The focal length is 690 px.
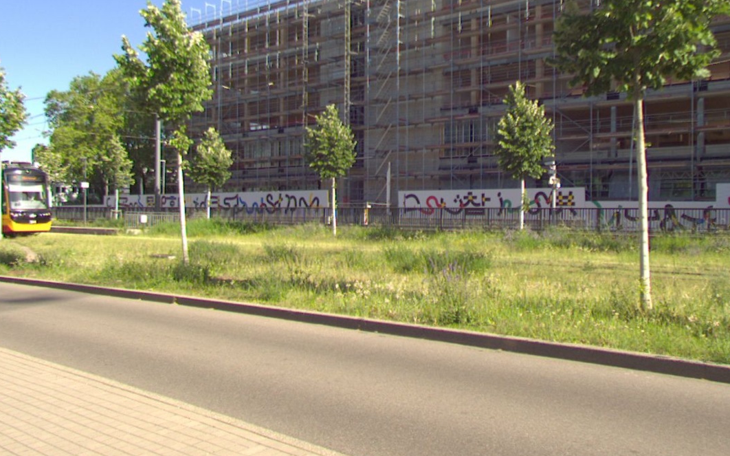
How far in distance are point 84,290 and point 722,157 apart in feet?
126

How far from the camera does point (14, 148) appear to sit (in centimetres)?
2163

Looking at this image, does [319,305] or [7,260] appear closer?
[319,305]

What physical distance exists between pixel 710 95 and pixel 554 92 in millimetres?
10791

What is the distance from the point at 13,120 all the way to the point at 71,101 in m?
61.9

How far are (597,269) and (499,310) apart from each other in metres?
9.88

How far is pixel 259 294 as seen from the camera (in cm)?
1135

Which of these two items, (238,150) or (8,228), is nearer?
(8,228)

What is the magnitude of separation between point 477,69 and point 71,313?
147 ft

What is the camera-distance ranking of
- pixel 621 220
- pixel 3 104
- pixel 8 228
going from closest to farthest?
pixel 3 104 → pixel 8 228 → pixel 621 220

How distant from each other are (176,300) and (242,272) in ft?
16.3

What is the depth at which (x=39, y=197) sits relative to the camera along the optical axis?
115 ft

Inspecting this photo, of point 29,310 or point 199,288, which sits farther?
point 199,288

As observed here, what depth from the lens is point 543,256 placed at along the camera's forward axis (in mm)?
21195

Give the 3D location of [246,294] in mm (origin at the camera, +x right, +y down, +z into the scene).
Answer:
(-1903, 1021, 11116)

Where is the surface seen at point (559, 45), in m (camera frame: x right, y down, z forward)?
(2.67, -2.43, 9.26)

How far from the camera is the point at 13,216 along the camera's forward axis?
110ft

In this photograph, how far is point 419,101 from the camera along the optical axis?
54.6m

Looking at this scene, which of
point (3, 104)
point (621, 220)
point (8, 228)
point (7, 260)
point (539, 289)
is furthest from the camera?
point (621, 220)

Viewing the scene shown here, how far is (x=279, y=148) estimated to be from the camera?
6586 cm

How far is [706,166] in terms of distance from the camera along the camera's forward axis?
3973 cm

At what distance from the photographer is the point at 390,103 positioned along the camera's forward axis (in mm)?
53222

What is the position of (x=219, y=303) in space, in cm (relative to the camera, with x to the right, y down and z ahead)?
(-214, 107, 1021)
